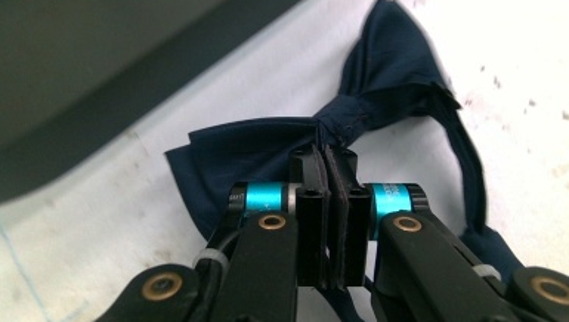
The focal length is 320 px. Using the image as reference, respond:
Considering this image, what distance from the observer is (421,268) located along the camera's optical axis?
0.192ft

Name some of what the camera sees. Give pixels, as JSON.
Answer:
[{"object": "navy bow tie", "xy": [374, 76]}]

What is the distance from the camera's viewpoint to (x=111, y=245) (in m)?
0.126

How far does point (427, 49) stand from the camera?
0.411 feet

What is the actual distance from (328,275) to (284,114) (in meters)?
0.078

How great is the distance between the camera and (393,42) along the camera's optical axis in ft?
0.428

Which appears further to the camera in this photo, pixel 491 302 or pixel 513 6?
pixel 513 6

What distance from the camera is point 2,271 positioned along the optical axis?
0.409 feet

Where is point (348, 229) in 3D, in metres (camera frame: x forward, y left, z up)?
(0.080, -0.016, -0.017)

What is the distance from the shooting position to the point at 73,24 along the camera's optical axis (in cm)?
16.5

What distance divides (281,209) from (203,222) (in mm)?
38

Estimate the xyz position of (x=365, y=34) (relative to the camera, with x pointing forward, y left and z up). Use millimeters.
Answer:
(135, -34, 54)

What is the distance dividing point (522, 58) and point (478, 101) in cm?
3.4

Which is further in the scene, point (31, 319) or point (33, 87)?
point (33, 87)

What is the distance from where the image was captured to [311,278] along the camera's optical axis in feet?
0.270

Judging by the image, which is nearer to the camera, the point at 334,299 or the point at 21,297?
the point at 334,299

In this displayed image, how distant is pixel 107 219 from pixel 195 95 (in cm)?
6.5

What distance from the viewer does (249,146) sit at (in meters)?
0.117
